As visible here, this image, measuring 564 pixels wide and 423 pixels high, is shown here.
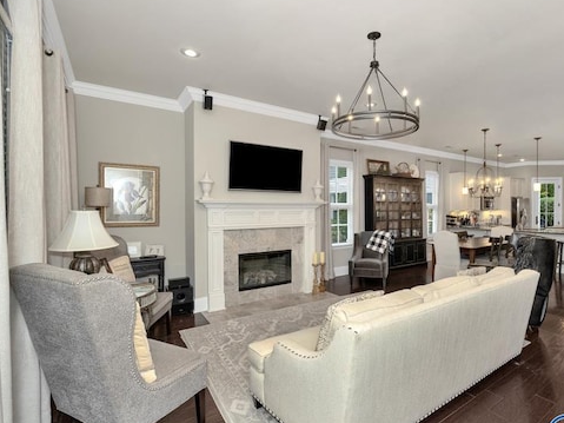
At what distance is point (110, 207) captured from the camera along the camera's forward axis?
4.43 metres

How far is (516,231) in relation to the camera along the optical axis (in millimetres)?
6328

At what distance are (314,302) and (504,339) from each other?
261 cm

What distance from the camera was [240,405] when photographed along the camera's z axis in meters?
2.24

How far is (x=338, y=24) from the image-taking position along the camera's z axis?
2601 mm

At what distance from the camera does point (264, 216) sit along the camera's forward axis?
4.81 metres

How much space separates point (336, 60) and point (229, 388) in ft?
10.4

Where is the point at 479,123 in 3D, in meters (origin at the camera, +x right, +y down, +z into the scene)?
(3.53, -1.57, 5.25)

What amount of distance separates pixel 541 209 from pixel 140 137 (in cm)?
1133

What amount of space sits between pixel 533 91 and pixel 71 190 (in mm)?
5665

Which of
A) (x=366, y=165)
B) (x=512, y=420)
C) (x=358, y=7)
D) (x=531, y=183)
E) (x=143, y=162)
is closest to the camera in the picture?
(x=512, y=420)

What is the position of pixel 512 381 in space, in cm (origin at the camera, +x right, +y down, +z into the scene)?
(185, 136, 231)

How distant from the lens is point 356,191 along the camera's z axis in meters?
6.44

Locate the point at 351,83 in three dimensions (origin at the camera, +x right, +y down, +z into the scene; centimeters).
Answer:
(86, -156, 378)

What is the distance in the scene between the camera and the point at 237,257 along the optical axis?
464 cm

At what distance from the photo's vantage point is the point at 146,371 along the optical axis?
5.48 ft

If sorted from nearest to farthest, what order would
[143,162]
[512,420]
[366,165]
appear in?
[512,420] → [143,162] → [366,165]

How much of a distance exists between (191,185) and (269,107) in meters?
1.61

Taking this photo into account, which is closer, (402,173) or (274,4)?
(274,4)

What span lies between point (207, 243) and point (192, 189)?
765 mm

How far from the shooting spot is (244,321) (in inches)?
154

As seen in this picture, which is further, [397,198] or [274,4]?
[397,198]

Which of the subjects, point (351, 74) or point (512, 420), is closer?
point (512, 420)
